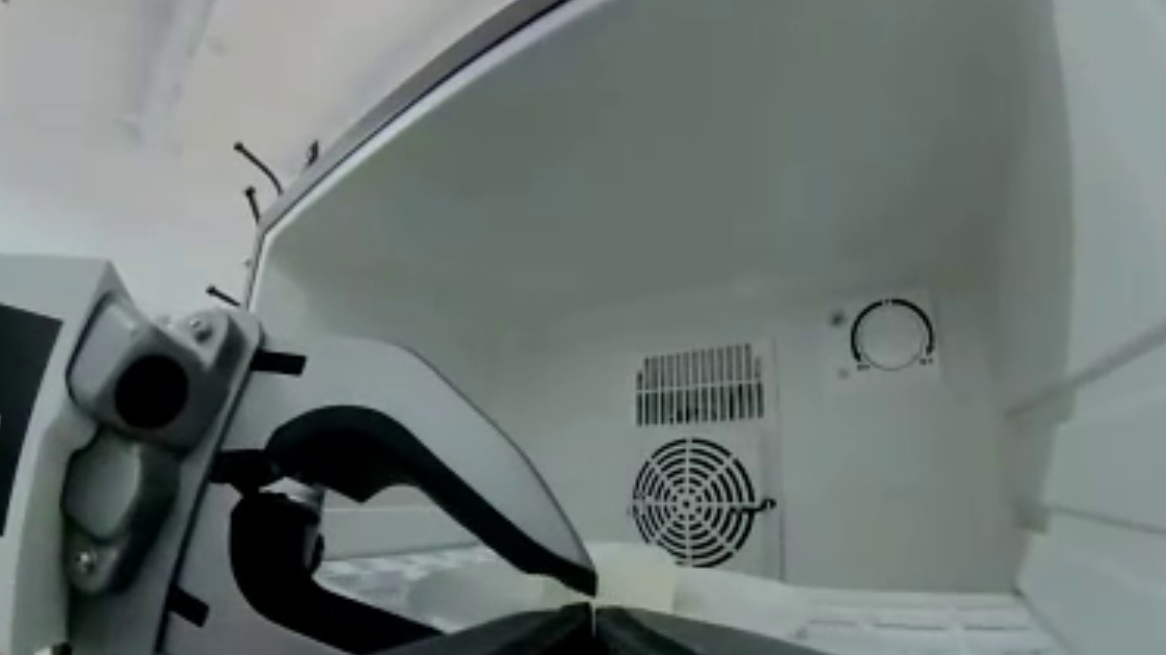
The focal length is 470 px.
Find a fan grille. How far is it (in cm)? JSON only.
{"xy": [706, 497], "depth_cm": 30.1}
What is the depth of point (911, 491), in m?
0.224
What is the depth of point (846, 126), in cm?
15.6
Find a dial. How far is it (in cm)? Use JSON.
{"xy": [893, 335], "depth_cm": 24.4}
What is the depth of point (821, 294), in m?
0.271
